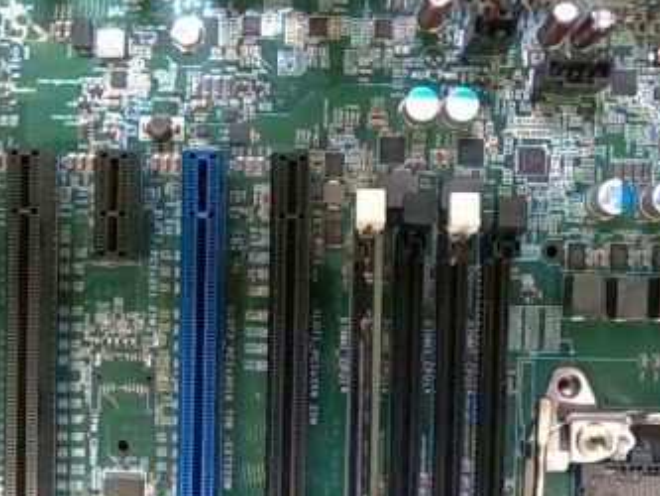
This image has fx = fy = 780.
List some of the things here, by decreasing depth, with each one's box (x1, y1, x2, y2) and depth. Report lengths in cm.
1. silver cylindrical capacitor: [585, 179, 628, 220]; 18.0 cm
2. silver cylindrical capacitor: [569, 8, 616, 50]; 17.5 cm
3. silver cylindrical capacitor: [535, 0, 581, 48]; 17.4 cm

